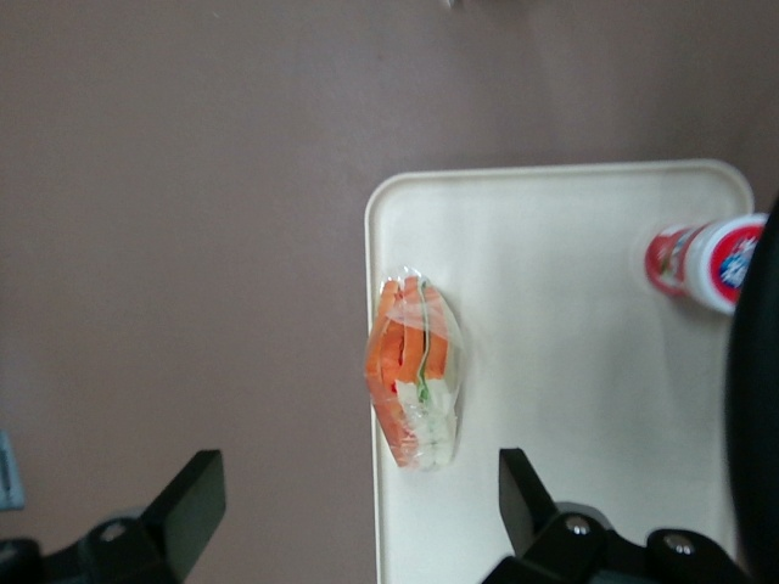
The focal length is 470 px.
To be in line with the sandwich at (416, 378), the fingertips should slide 2.2 centimeters to the right.
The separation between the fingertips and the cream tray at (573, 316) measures 24.0 centimeters.
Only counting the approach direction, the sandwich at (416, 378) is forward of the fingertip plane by 12.9 centimeters.
